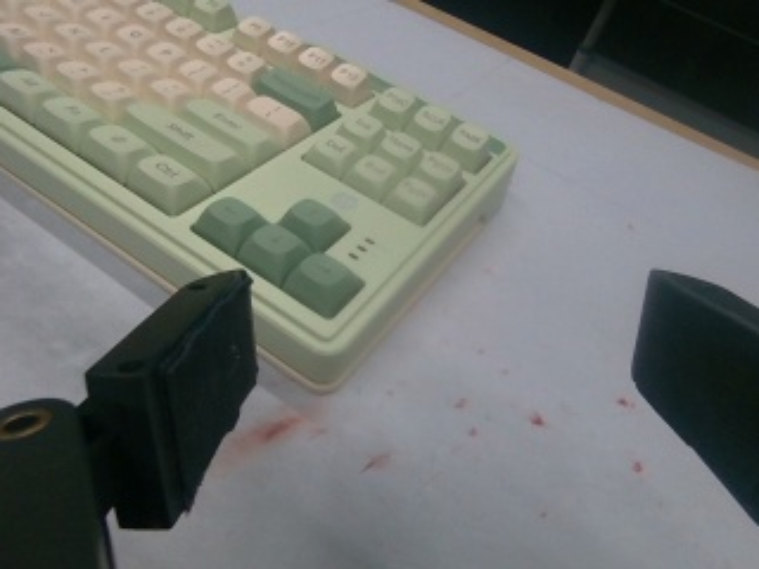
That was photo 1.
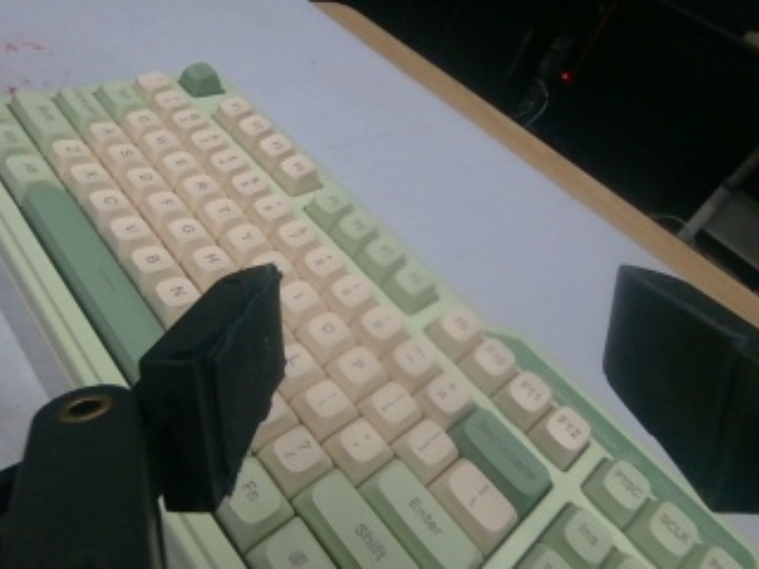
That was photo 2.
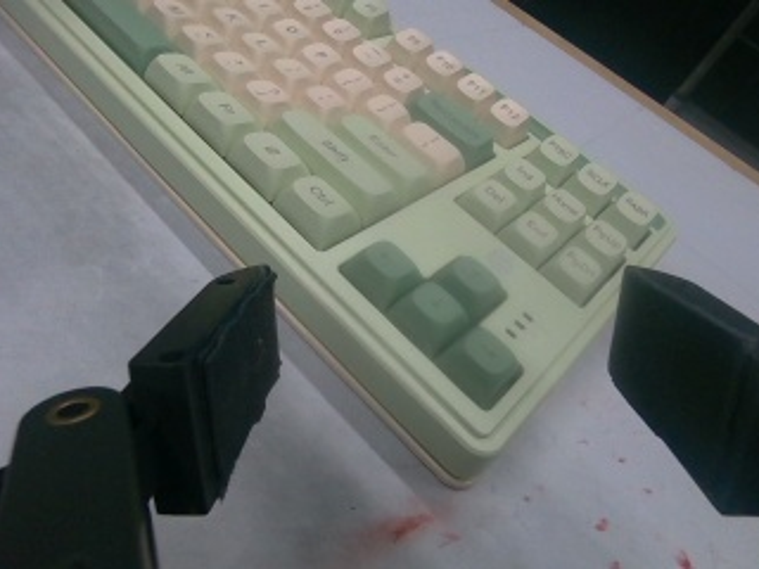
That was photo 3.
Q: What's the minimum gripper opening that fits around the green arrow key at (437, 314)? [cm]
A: 1.6
